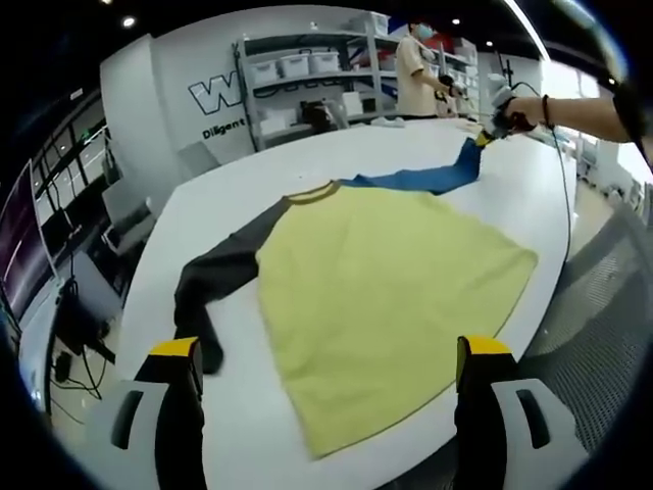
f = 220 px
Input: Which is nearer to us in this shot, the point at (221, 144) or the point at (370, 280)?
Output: point at (370, 280)
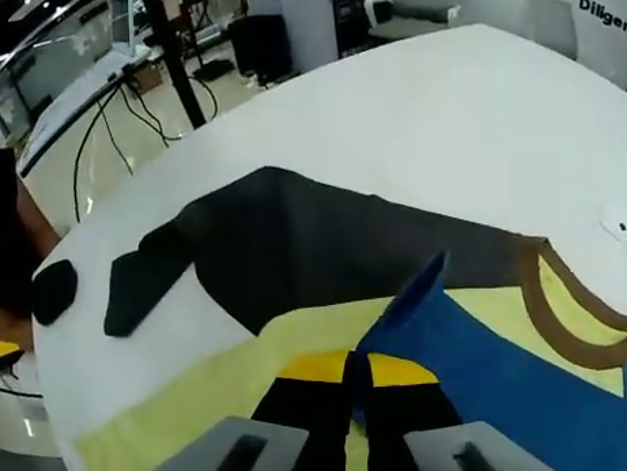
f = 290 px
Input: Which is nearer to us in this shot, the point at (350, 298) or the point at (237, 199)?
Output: point at (350, 298)
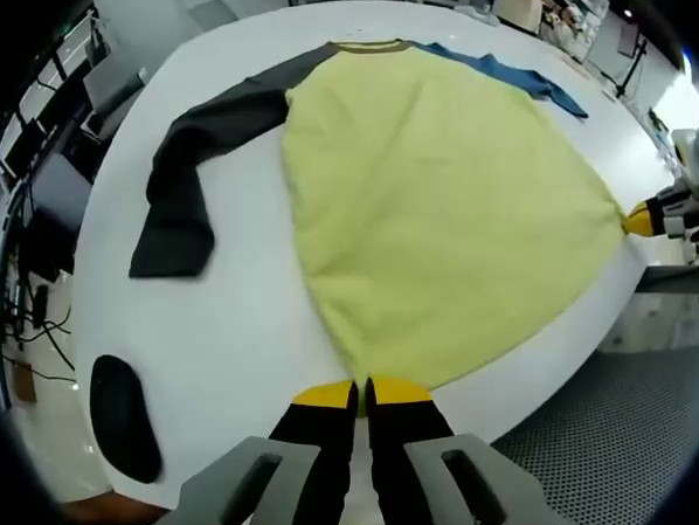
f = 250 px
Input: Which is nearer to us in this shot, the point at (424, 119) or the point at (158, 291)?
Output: point at (158, 291)
